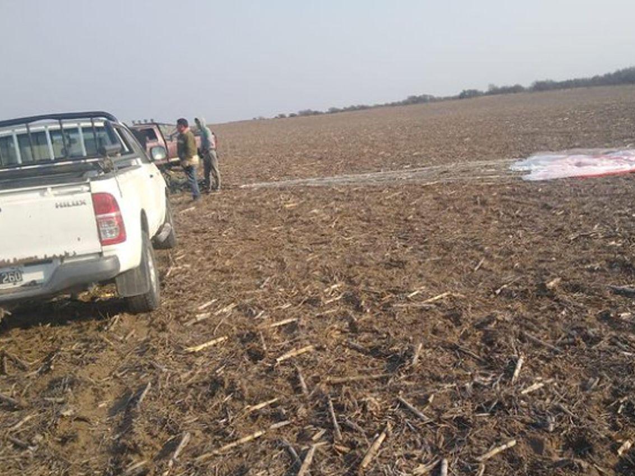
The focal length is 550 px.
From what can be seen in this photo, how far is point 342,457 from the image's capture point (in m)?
3.03

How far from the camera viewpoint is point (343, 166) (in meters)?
17.0

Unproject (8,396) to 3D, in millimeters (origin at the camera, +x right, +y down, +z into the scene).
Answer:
(-2232, 1149, 4163)

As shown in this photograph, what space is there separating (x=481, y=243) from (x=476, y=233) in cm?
54

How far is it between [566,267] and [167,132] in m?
16.1

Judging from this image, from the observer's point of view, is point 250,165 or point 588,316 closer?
point 588,316

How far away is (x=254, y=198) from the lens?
11959 mm

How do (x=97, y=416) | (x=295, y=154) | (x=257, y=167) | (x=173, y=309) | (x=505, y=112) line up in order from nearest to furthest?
(x=97, y=416) < (x=173, y=309) < (x=257, y=167) < (x=295, y=154) < (x=505, y=112)

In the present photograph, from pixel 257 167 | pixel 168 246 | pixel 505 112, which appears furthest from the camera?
pixel 505 112

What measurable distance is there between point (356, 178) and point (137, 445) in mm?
10805

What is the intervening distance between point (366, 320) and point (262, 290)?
1476 millimetres

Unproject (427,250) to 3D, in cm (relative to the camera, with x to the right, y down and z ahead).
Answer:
(136, 16, 670)

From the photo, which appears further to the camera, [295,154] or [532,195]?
[295,154]

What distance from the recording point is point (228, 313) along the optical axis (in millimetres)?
5298

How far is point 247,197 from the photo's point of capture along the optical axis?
12160mm

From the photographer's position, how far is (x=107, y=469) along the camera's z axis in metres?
3.17

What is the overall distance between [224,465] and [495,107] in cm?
5659

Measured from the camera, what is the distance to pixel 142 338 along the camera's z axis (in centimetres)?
496

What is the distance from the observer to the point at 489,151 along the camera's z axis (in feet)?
55.5

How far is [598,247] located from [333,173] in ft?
32.1

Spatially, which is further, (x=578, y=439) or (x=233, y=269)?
(x=233, y=269)

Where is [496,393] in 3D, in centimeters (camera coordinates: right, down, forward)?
(115, 100, 345)

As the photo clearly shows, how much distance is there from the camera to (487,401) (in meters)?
3.39
